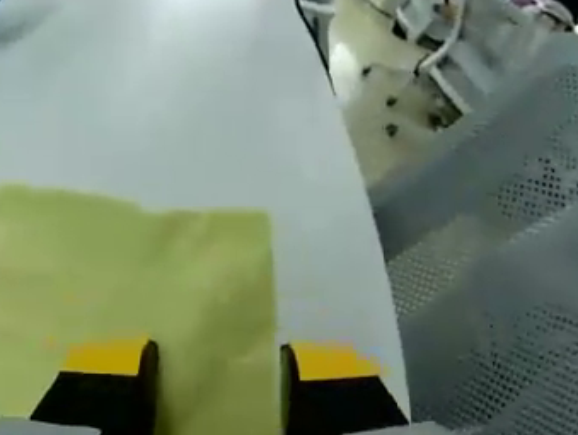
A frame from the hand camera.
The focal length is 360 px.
<question>What depth would a depth sensor at the camera report for pixel (x=292, y=82)? [centimetres] Just the number.</question>
<answer>27.0</answer>
<question>Q: distance between pixel (x=111, y=217) and pixel (x=125, y=302)? [centimetres] Just the number.</question>
<answer>4.1</answer>
<question>Which would the camera see as farther away: pixel (x=207, y=220) or pixel (x=145, y=256)?</question>
<answer>pixel (x=207, y=220)</answer>
